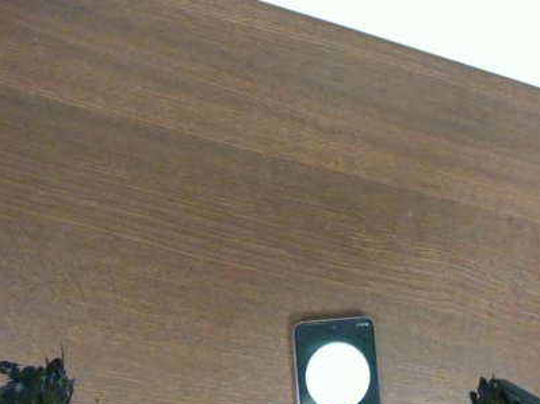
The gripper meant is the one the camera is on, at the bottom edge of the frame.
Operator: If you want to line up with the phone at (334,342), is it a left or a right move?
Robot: right
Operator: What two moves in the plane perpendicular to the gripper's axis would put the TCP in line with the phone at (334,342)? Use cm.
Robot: 4.7 right, 16.8 down
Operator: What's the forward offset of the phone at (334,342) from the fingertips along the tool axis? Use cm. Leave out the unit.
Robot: 22.9
